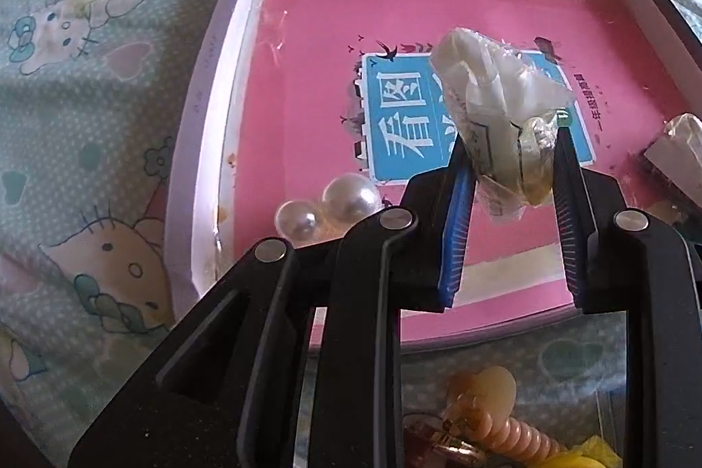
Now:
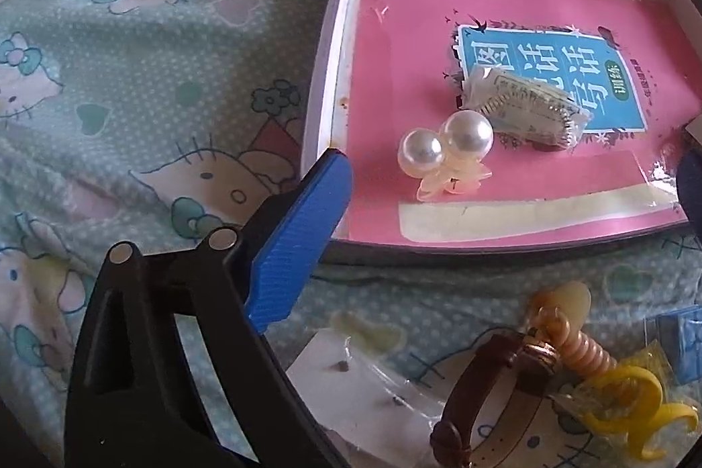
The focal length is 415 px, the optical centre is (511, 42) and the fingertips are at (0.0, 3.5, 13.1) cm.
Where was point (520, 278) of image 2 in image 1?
[431, 364]
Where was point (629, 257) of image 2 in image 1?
[570, 330]
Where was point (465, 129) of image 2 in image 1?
[346, 196]
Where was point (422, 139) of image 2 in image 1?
[295, 213]
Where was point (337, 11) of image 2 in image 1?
[221, 53]
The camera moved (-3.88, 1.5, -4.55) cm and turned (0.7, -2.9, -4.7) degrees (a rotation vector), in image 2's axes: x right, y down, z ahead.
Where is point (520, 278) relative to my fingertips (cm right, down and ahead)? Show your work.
Match in image 1: (431, 364)
Lens distortion: too large to triangulate
Depth ≈ 16.7 cm
Right of the camera ≈ 0.4 cm
Down from the camera ≈ 10.7 cm
Offset = (right, down, depth) - fingertips = (0.4, 10.7, 16.7) - (0.0, 3.5, 13.1) = (0.4, 7.2, 3.6) cm
Between the fingers? no
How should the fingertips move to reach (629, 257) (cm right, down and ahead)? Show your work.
Match in image 1: (570, 330)
Lens distortion: too large to triangulate
Depth ≈ 18.8 cm
Right of the camera ≈ 6.2 cm
Down from the camera ≈ 11.1 cm
Offset = (right, down, depth) - fingertips = (6.2, 11.1, 18.8) - (0.0, 3.5, 13.1) = (6.2, 7.6, 5.7) cm
Between the fingers? no
